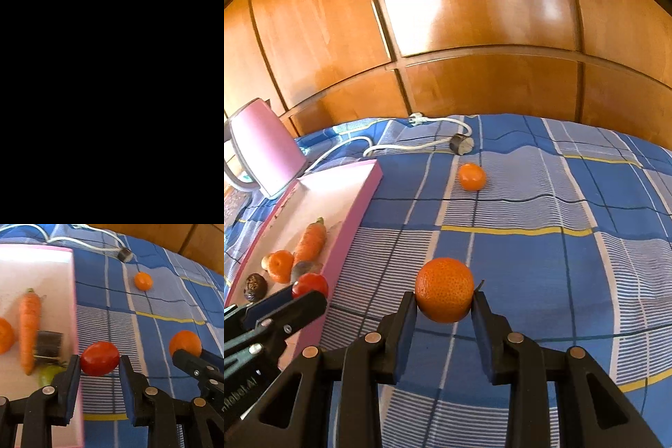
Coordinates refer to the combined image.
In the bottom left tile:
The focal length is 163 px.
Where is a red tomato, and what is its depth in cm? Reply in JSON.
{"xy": [99, 358], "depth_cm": 11.6}
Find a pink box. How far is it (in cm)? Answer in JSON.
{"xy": [71, 281], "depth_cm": 22.4}
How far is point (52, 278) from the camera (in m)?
0.25
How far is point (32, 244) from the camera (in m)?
0.28
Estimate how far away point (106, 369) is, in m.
0.12
